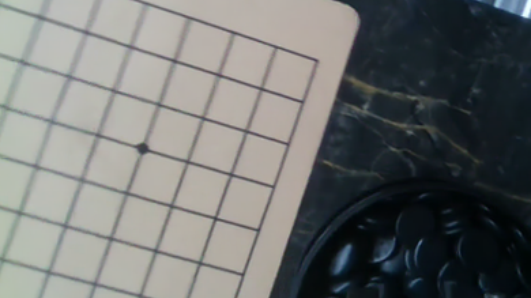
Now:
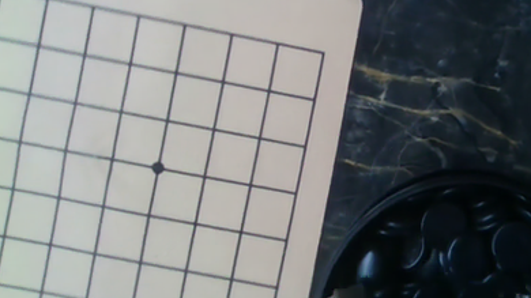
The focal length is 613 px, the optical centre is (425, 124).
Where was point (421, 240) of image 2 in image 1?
[393, 237]
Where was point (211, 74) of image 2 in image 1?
[208, 66]
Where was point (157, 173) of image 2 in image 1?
[141, 153]
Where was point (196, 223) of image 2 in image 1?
[173, 206]
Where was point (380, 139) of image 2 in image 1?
[358, 145]
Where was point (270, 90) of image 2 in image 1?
[262, 88]
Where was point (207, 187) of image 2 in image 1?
[189, 172]
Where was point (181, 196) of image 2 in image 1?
[162, 178]
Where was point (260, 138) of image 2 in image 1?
[247, 131]
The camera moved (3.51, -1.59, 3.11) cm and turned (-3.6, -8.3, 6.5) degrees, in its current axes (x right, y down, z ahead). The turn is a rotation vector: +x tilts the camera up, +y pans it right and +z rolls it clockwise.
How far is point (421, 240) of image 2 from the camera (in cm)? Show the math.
Match in image 1: (393, 237)
Lens distortion: small
With the camera's turn undone = (393, 237) rotated by (3.6, 8.3, -6.5) degrees = (492, 196)
Shift in x = 492 - 421 = 71 px
Pixels from centre = 492 - 425 = 67 px
Depth = (focal length * move right - pixels from centre * move ahead) / shift = (613 * 3.51 - 67 * 3.11) / 71 = (2151.63 - 208.37) / 71 = 1943.26 / 71 = 27.4 cm
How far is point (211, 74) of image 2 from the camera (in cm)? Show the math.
Match in image 1: (208, 66)
Lens distortion: small
With the camera's turn undone = (208, 66) rotated by (3.6, 8.3, -6.5) degrees = (295, 49)
Shift in x = 295 - 211 = 84 px
Pixels from centre = 295 - 425 = -130 px
Depth = (focal length * move right - pixels from centre * move ahead) / shift = (613 * 3.51 - (-130) * 3.11) / 84 = (2151.63 - (-404.3)) / 84 = 2555.93 / 84 = 30.4 cm
